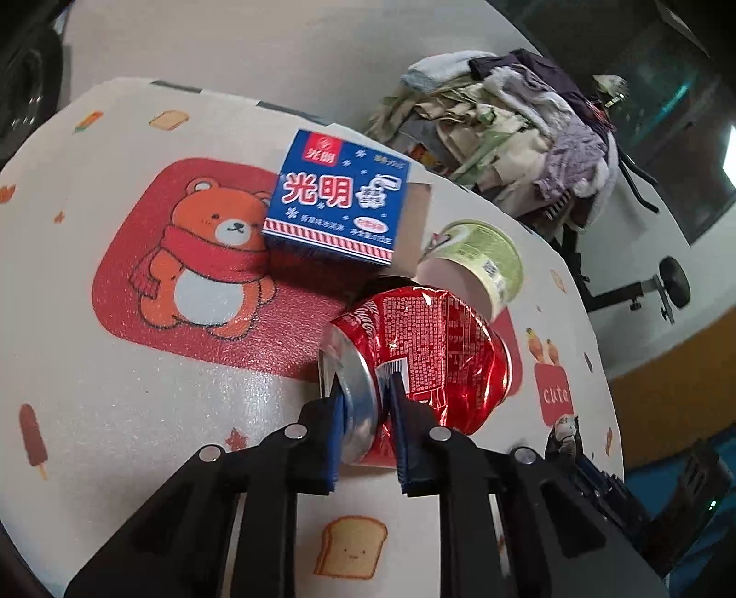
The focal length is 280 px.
Which has the larger distance to the camera, the point at (x=458, y=83) or the point at (x=187, y=215)?
=> the point at (x=458, y=83)
i need the depth for the point at (x=254, y=76)
A rough figure will do.
=> 646 millimeters
The point at (x=411, y=256) is how far from the point at (x=361, y=253)? A rough figure will do.
=> 43 millimeters
distance the point at (x=458, y=83) and the point at (x=287, y=472)
A rough figure will do.
=> 950 millimeters
how far away is the point at (x=183, y=449) from the camera in this shot
A rough figure will do.
=> 110 millimeters
Which has the lower depth value, the point at (x=411, y=256) or the point at (x=287, y=472)?
=> the point at (x=287, y=472)
What's the camera's distance to the point at (x=361, y=253)? A rough figure will do.
=> 173 millimeters
